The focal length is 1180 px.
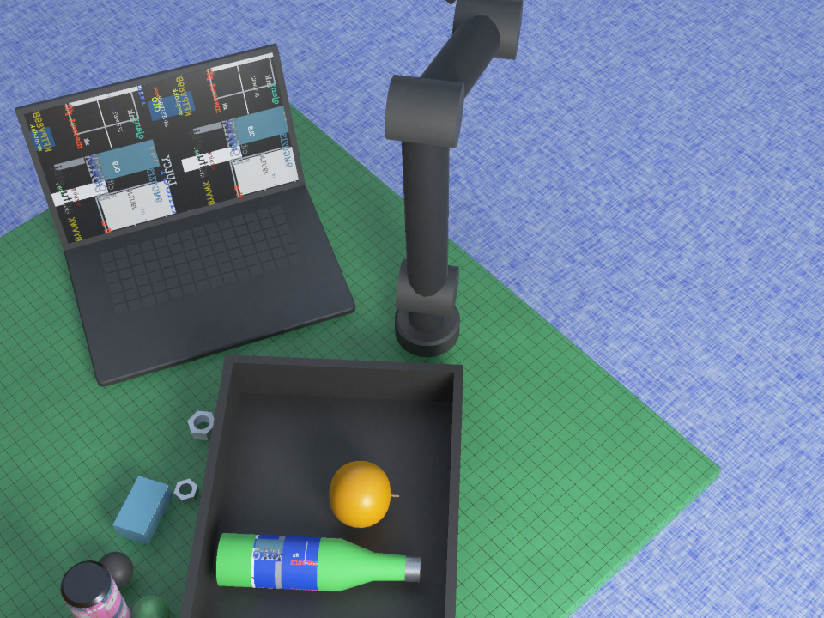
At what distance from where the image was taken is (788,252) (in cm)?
249.2

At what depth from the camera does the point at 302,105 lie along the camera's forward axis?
2.750 metres

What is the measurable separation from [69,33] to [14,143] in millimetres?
377

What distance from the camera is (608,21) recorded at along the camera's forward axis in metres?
2.917

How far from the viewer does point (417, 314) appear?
1.521 metres

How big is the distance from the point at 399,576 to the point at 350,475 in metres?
0.129

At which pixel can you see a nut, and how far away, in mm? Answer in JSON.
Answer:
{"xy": [200, 419], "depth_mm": 1504}

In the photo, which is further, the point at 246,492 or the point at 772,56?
the point at 772,56

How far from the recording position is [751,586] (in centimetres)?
206.2

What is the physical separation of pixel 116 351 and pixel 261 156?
13.72 inches

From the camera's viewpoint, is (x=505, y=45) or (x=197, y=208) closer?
(x=505, y=45)

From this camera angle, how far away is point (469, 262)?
1.661 m

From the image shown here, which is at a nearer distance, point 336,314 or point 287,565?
point 287,565

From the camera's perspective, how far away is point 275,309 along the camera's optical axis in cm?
159.9

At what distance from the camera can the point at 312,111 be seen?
8.985 ft

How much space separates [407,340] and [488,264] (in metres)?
0.954

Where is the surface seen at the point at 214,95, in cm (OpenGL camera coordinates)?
(-27.1, 29.2, -161.3)

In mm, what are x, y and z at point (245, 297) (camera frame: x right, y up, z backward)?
(-228, 16, -1611)
